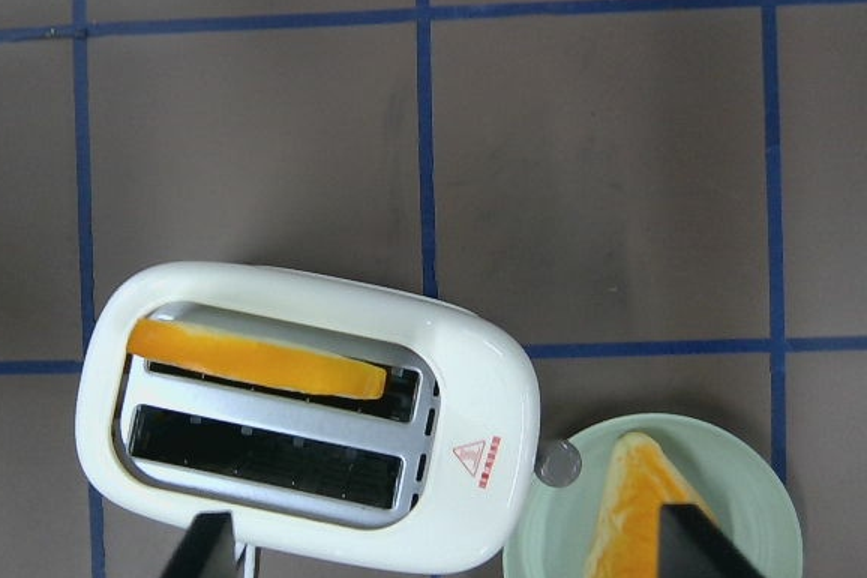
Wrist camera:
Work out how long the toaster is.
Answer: It's 21.8 centimetres long.
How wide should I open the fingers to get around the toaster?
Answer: That'd be about 13.1 centimetres.
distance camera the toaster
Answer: I'd say 33.1 centimetres.
